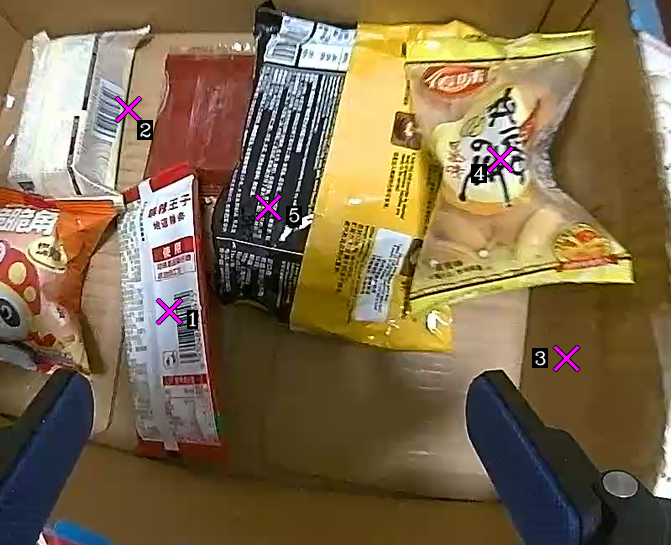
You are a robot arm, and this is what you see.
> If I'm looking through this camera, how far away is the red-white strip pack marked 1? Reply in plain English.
The red-white strip pack marked 1 sits about 0.255 metres away.
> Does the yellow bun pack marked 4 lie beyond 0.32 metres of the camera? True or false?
false
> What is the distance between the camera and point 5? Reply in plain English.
Looks like 0.247 metres.
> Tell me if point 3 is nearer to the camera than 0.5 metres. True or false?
true
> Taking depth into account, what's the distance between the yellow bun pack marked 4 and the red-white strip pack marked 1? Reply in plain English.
Best guess: 0.172 metres.
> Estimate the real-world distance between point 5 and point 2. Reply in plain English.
It's about 0.117 metres.
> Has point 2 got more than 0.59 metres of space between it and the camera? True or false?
false
